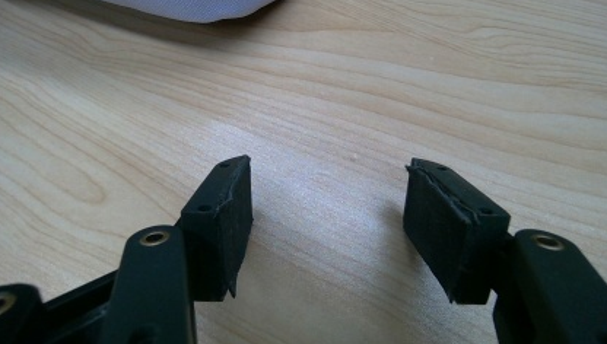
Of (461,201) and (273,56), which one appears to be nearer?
(461,201)

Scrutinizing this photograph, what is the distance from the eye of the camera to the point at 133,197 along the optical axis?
4.41 inches

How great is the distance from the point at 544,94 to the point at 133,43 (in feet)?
0.622

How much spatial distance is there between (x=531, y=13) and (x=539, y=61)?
38mm

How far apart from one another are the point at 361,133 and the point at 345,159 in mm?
14

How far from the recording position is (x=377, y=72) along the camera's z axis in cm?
14.3

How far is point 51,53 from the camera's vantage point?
14.8 cm

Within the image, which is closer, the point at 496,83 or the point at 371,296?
the point at 371,296

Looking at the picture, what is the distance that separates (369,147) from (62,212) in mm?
113

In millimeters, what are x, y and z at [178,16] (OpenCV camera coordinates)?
(-51, -64, 129)

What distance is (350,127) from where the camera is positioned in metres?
0.127

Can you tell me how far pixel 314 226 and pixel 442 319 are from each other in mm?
47

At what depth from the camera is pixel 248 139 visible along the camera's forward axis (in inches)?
4.90

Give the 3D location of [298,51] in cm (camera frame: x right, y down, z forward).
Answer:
(-0.2, -5.7, 14.9)

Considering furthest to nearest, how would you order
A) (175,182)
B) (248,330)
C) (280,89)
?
1. (280,89)
2. (175,182)
3. (248,330)

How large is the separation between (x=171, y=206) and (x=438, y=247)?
86 millimetres

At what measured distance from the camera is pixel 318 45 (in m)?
0.151

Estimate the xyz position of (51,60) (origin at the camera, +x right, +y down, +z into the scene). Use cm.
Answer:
(-11.7, -5.2, 14.6)

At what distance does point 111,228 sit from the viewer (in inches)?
4.19

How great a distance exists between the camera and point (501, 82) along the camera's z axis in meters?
0.140

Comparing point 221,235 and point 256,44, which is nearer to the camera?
point 221,235

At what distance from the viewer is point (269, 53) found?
0.149 metres

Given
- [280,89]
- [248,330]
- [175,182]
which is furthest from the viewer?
[280,89]
